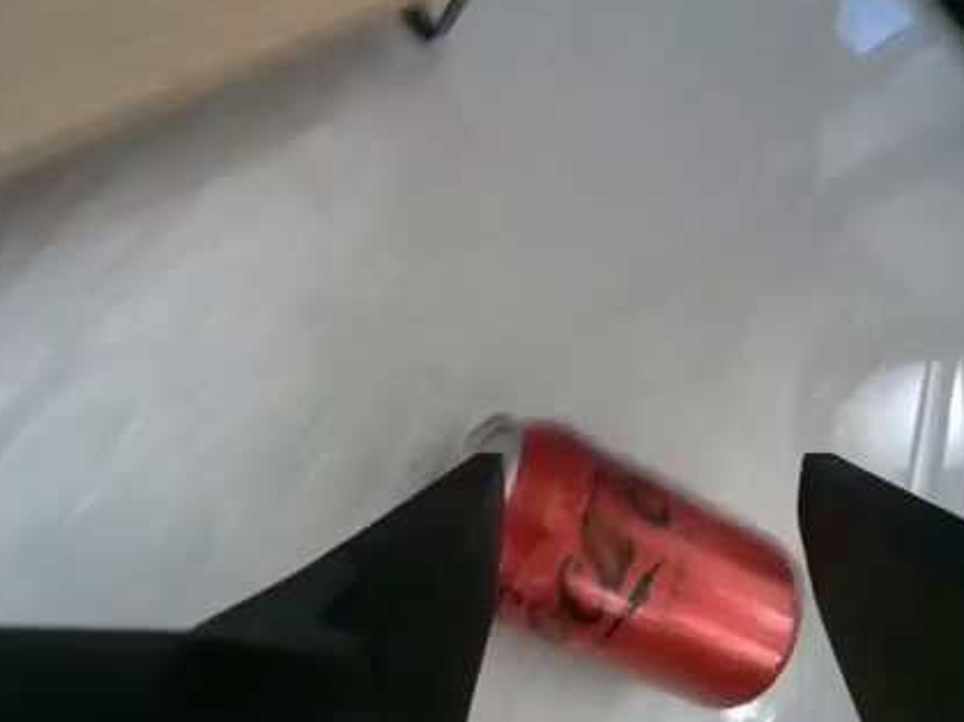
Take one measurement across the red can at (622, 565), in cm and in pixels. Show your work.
Physical size ≈ 5.4 cm
Edges: (586, 651), (658, 482)
Size in pixels = √((658 - 586)² + (651 - 482)²) = 184 px
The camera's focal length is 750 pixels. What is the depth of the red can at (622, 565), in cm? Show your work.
Depth = focal length × physical size / size in pixels = 750 × 5.4 / 184 = 22.0 cm
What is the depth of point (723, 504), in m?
0.32
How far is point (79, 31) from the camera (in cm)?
18.3
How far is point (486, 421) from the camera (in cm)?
26.9
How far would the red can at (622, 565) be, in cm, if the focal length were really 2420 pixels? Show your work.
Depth = focal length × physical size / size in pixels = 2420 × 5.4 / 184 = 71.0 cm
